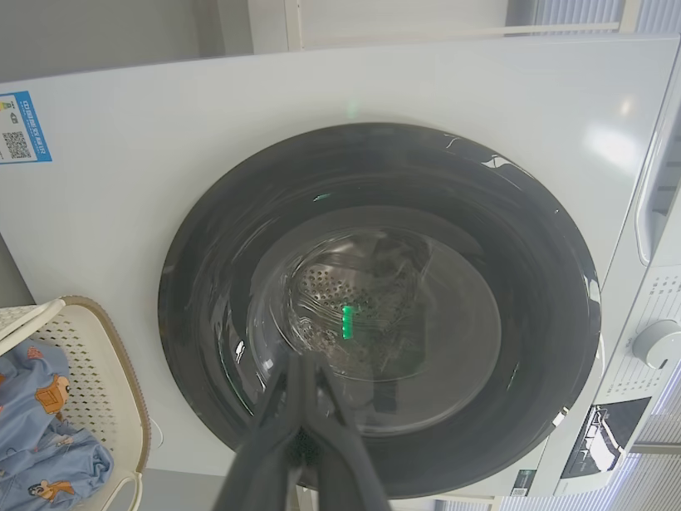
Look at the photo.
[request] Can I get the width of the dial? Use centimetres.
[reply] about 5.1 cm
